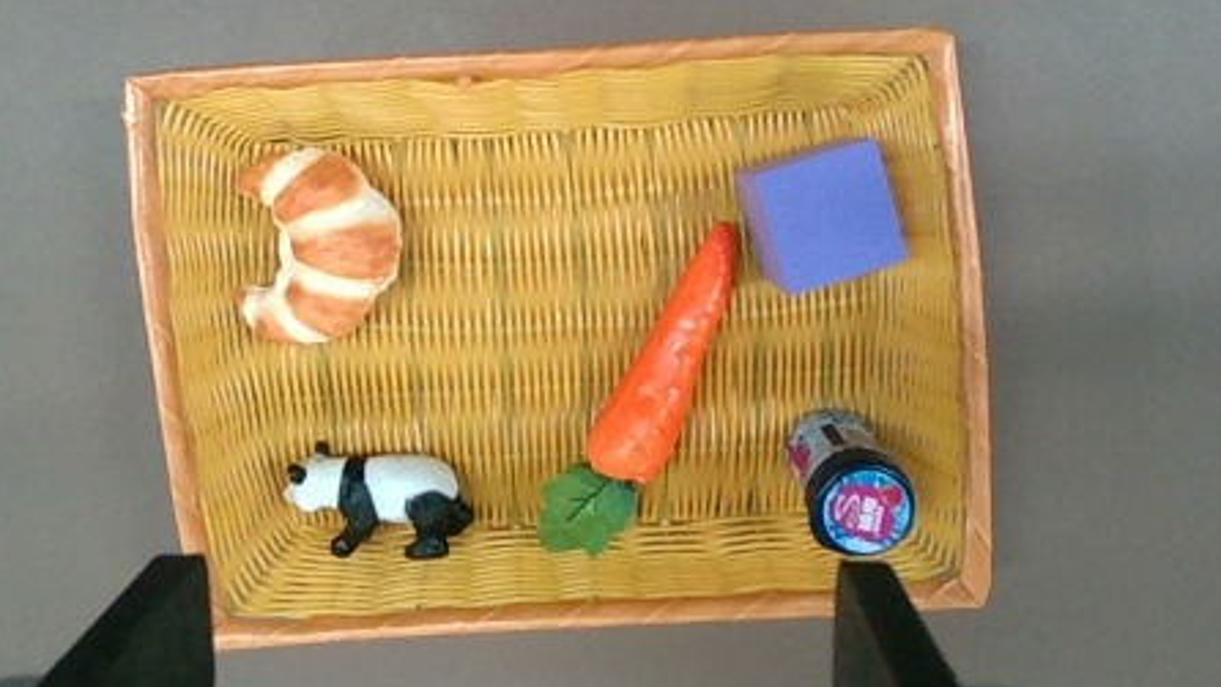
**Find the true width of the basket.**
roughly 0.279 m

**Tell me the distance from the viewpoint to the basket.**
roughly 0.562 m

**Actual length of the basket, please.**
roughly 0.396 m

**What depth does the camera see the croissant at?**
roughly 0.515 m

